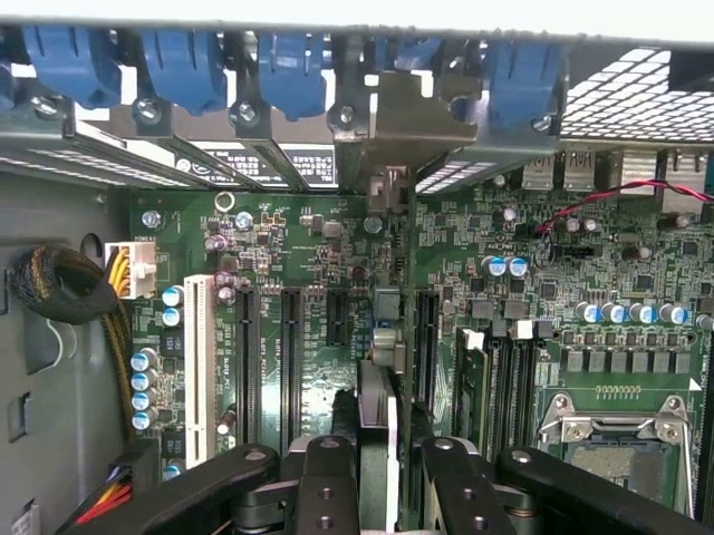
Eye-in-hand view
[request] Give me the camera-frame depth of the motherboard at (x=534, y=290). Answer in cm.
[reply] 20.5 cm
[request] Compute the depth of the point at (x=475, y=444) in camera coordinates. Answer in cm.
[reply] 18.5 cm
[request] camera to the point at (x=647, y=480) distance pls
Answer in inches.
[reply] 8.3 in
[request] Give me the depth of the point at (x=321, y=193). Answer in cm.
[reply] 19.8 cm
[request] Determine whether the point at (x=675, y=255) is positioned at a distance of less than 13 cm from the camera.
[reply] no
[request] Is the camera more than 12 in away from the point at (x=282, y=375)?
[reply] no
